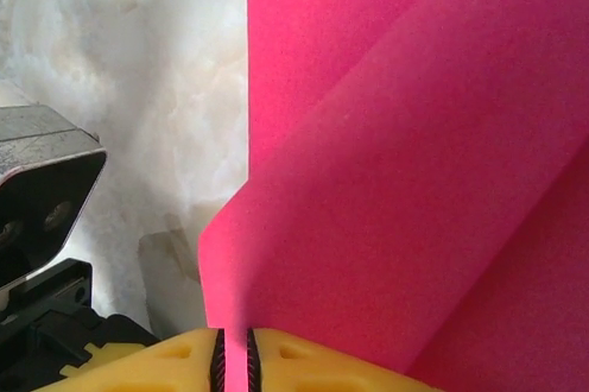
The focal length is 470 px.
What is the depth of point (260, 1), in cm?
8.7
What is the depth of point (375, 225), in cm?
7.4
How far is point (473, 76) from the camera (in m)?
0.061
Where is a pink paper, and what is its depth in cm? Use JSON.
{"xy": [396, 177], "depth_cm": 7.1}
